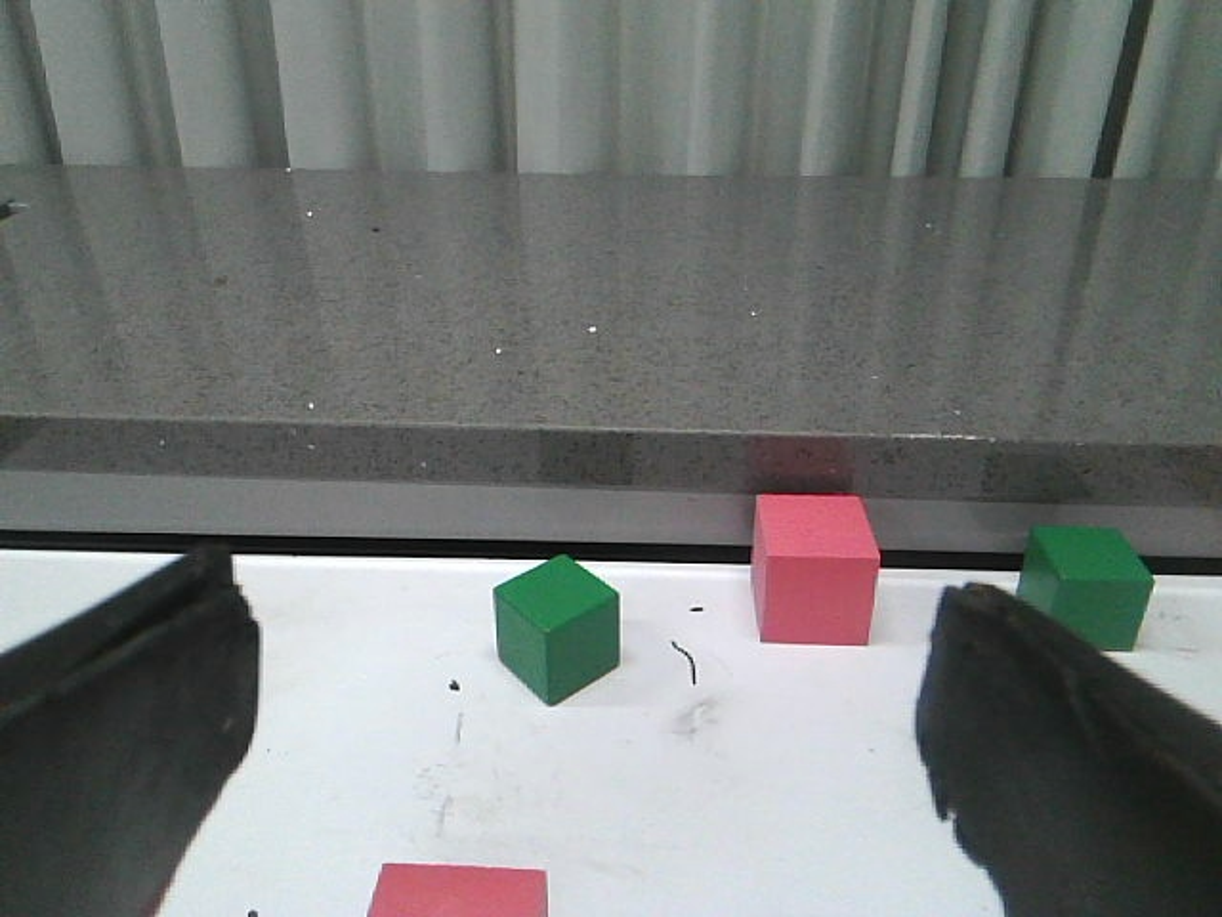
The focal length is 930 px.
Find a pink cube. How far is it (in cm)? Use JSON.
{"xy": [816, 549], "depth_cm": 49.7}
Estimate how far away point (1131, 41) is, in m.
1.022
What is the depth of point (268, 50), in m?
1.103
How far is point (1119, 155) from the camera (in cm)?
106.3
